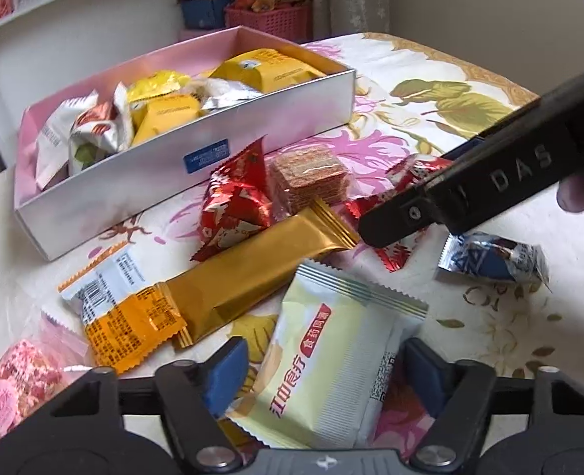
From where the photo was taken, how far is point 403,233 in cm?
14.9

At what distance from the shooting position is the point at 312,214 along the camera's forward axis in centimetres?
20.5

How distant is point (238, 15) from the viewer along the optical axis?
91.6 centimetres

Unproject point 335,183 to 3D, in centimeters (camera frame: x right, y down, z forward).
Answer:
(2.5, -3.1, 21.2)

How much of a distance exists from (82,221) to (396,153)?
0.219m

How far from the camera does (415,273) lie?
0.184 m

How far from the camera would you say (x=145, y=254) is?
206 millimetres

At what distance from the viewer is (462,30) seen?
2.614 ft

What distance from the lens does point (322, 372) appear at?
13.6 centimetres

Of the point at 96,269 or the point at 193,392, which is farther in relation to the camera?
the point at 96,269

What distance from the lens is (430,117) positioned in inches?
11.97

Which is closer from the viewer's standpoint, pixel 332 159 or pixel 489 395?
pixel 489 395

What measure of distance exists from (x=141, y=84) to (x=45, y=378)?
0.253 m

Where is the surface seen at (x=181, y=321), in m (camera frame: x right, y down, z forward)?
(-0.052, 0.038, 0.167)

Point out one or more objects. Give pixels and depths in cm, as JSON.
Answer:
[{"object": "pale yellow packet", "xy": [333, 365], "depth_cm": 13.7}, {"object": "gold bar", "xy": [252, 278], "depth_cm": 18.0}]

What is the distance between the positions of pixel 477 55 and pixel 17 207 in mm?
1013

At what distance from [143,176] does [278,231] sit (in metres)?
0.094

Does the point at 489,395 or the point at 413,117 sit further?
the point at 413,117
